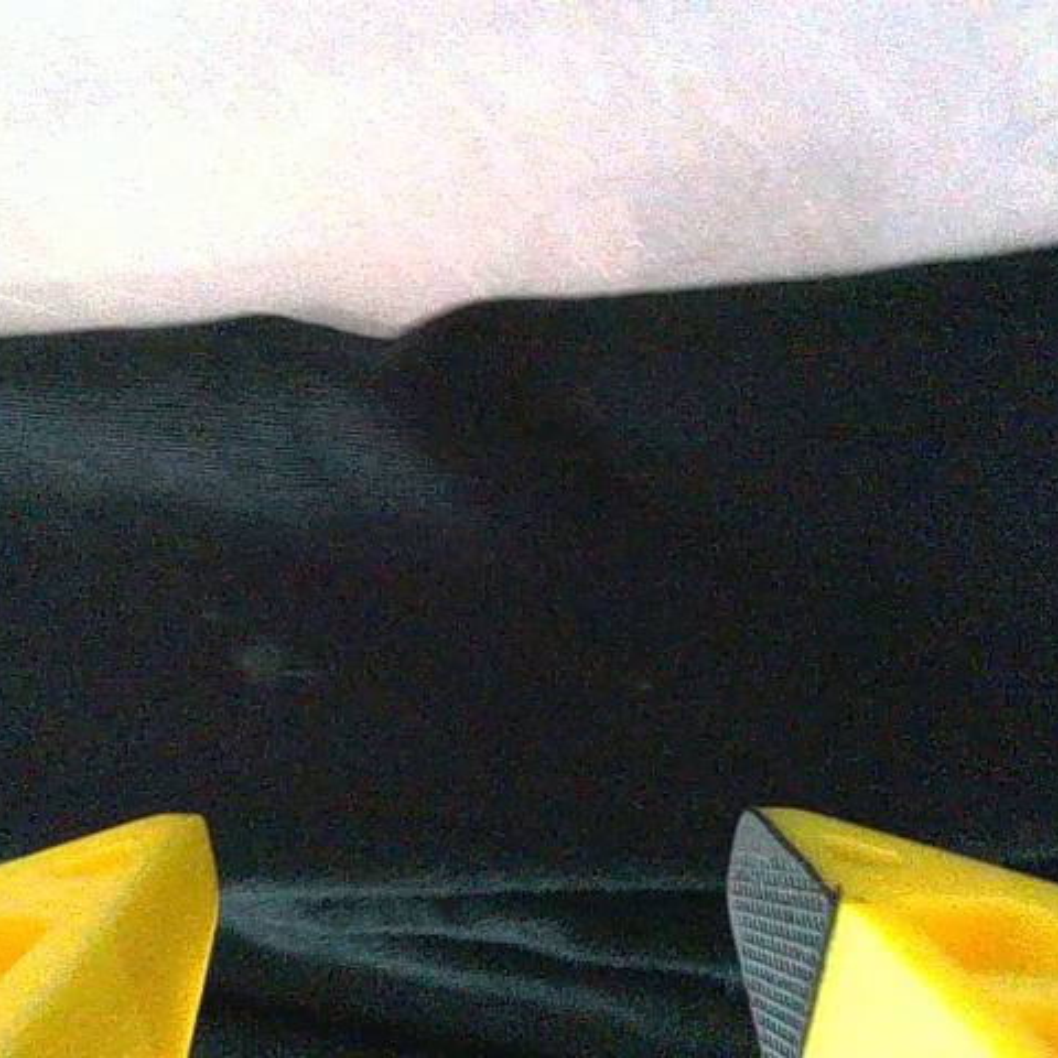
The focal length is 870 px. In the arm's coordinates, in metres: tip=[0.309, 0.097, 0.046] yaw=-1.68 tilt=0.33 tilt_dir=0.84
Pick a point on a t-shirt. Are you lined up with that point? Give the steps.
T-shirt: pixel (536, 620)
Spot straight below the gripper: (532, 722)
Gap right in the image ≈ 0.000 m
Gap up in the image ≈ 0.015 m
Image right, in the arm's axes = (cos(yaw), sin(yaw)) = (cos(-1.68), sin(-1.68)) = (-0.109, -0.994)
Image up, in the arm's axes = (-sin(yaw), cos(yaw)) = (0.994, -0.109)
Move = gap right × image right + gap up × image up = 0.000 × (-0.109, -0.994) + 0.015 × (0.994, -0.109) = (0.015, -0.002) m
New position = tip + move = (0.309, 0.097) + (0.015, -0.002) = (0.324, 0.095) m
Length of the move = √(0.015² + (-0.002)²) = 0.015 m
Lined up (within 0.02 m)? 0.015 < 0.02, so yes
